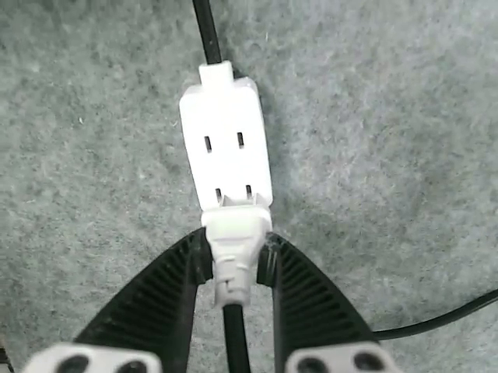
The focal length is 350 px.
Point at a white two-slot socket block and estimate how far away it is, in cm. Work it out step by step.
Location: (220, 109)
Opposite edges: (185, 142), (263, 131)
Size in the image = √((263 − 185)² + (142 − 131)²) = 79 px
True size ≈ 2.9 cm
Distance = focal length × true size / size in the image = 350 × 2.9 / 79 = 12.8 cm
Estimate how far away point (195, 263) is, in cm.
11.2
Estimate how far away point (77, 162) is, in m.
0.15
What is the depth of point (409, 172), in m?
0.15
